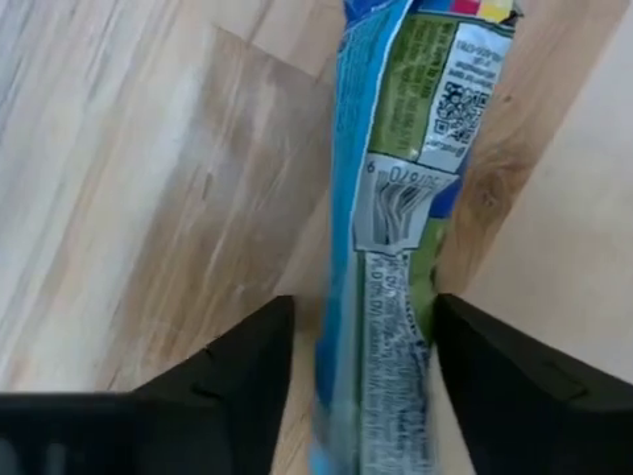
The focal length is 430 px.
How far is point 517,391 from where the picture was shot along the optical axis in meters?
0.07

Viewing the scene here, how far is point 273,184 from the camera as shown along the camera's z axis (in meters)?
0.11

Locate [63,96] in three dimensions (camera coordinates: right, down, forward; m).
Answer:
(-0.065, -0.036, 0.112)

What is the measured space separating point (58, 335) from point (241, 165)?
0.236ft

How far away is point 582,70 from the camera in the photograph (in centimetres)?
10.3

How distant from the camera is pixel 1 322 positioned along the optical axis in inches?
4.78

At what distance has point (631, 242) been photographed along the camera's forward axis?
10.8 centimetres

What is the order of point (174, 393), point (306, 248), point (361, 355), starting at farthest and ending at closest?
point (306, 248)
point (361, 355)
point (174, 393)

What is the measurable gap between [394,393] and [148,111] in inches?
3.66

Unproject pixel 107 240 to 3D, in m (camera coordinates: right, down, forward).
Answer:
(-0.057, 0.001, 0.118)

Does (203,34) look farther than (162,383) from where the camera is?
Yes

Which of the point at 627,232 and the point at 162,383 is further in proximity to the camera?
the point at 627,232

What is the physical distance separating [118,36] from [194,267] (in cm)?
6.2

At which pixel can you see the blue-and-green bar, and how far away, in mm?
(394, 224), 87 mm

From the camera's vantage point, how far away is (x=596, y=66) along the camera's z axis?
0.10 metres

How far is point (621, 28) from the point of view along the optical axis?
4.02 inches

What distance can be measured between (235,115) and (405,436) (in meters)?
0.09

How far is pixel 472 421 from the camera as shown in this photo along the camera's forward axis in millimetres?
83
